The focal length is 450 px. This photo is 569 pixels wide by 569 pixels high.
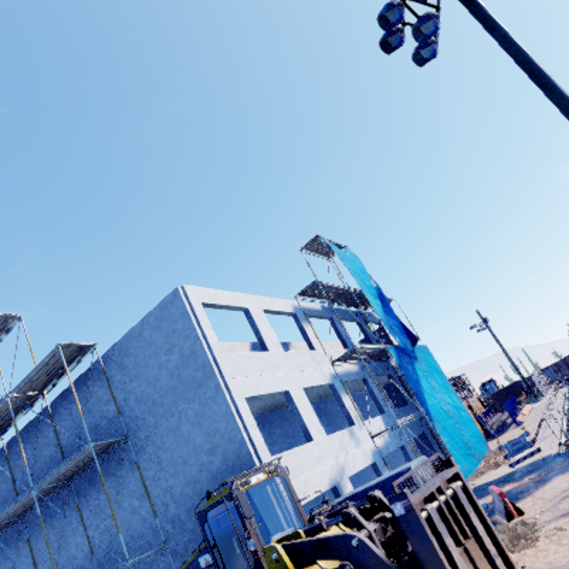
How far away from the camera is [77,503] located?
58.6 feet

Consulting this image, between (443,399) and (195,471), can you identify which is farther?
(443,399)

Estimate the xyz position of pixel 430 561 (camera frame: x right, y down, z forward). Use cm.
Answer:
(222, 423, 654)

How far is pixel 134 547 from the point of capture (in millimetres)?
16751

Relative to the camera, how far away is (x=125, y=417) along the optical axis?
17.8 m

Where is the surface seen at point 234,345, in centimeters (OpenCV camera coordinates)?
(-265, 343, 2446)

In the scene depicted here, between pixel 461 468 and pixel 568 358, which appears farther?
pixel 568 358

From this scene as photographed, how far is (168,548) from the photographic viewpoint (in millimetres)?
15087

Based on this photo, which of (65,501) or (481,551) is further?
(65,501)

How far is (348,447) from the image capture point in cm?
1877

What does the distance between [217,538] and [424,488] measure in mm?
6013

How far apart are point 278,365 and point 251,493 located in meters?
7.28

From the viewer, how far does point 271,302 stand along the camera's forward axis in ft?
70.8

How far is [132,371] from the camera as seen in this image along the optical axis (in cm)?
1781

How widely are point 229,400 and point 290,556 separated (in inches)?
273

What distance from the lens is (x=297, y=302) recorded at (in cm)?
2380

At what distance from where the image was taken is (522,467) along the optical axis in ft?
60.4

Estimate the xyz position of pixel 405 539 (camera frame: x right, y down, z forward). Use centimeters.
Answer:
(230, 490, 825)

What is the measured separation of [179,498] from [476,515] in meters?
11.5

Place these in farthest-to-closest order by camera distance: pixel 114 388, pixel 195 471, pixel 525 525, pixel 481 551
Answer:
pixel 114 388
pixel 195 471
pixel 525 525
pixel 481 551

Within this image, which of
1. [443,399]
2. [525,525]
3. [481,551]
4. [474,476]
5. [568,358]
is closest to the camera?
[481,551]

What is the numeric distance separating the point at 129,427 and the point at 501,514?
44.1 feet

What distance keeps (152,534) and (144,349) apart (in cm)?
681
